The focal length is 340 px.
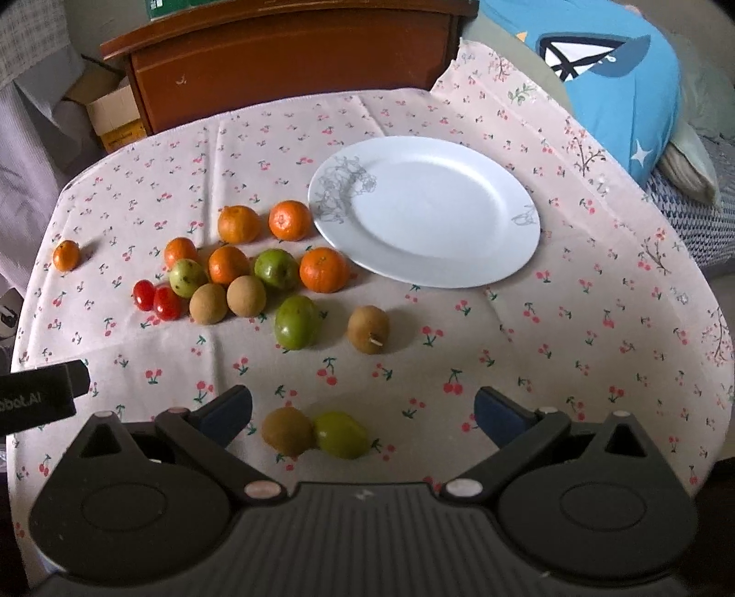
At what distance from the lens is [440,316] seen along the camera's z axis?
0.23 m

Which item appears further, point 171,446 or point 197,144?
point 197,144

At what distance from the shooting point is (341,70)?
0.39m

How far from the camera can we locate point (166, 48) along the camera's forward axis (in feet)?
0.92

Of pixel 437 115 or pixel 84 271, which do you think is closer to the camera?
pixel 84 271

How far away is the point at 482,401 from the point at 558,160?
11.89 inches

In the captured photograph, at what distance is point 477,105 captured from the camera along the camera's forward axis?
1.240 feet

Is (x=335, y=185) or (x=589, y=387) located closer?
(x=589, y=387)

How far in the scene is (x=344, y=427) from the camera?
0.565 ft

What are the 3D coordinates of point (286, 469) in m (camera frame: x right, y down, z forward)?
(-0.043, 0.091, 0.176)

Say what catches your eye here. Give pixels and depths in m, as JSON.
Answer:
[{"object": "brown fruit", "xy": [287, 432], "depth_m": 0.169}, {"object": "stem", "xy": [376, 343], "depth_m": 0.197}, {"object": "white plate", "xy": [424, 209], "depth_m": 0.289}, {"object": "green fruit", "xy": [297, 322], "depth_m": 0.205}]

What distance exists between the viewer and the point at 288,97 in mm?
405

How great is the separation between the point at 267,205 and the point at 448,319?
0.619ft

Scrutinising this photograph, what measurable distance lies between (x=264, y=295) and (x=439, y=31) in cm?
44.1

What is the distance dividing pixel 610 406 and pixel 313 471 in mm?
207

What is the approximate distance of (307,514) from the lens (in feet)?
0.16

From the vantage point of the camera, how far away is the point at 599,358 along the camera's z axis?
0.702 feet

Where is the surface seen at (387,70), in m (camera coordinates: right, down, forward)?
(0.036, -0.341, 0.403)
